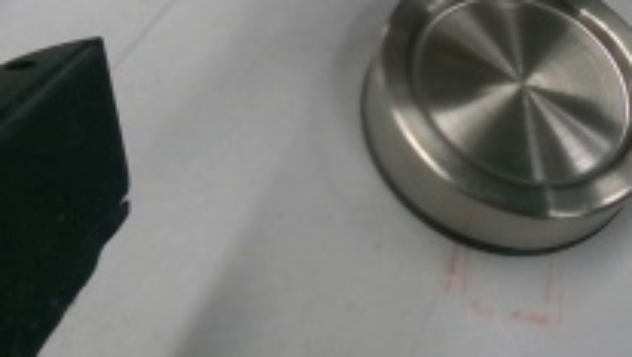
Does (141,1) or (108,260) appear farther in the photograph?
(141,1)

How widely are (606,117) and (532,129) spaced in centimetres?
1.9

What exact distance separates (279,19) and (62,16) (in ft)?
0.174

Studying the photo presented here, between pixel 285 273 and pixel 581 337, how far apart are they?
2.63 inches

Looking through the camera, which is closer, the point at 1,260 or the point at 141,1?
the point at 1,260

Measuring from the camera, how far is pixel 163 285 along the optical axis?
144mm

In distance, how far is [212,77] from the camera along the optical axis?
0.167 metres

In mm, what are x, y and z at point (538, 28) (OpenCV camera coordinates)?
(56, -37, 158)

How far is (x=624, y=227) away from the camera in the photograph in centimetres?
15.6

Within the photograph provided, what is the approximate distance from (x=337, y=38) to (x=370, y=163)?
0.038 meters

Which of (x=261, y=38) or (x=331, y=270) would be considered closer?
(x=331, y=270)

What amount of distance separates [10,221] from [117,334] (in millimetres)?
74

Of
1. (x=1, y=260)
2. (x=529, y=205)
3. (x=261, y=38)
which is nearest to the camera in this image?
(x=1, y=260)

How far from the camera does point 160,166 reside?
0.156m

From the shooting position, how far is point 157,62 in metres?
0.168

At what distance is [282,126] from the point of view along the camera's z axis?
162 mm

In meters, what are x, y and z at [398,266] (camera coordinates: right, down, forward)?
(0.019, 0.019, 0.148)

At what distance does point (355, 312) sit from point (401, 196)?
29mm

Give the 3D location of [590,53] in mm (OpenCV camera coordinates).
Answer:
(69, -31, 156)

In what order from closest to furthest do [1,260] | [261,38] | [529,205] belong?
[1,260], [529,205], [261,38]

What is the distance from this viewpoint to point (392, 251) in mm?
150

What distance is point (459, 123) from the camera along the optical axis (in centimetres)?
14.5

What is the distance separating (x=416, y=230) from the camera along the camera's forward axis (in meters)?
0.152
